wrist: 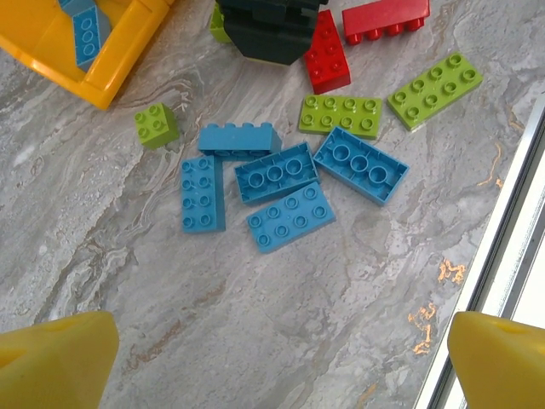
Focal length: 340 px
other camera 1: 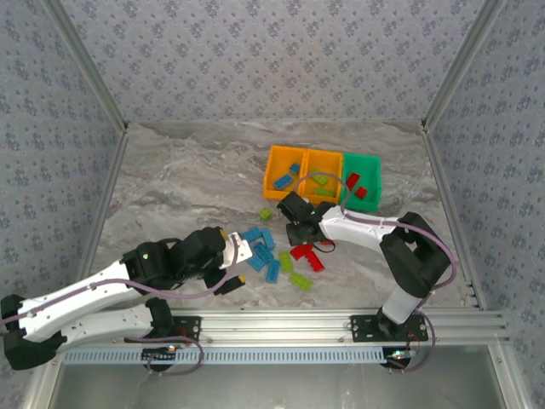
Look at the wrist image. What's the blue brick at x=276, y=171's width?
3.4 cm
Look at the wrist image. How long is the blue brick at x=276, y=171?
6.4 cm
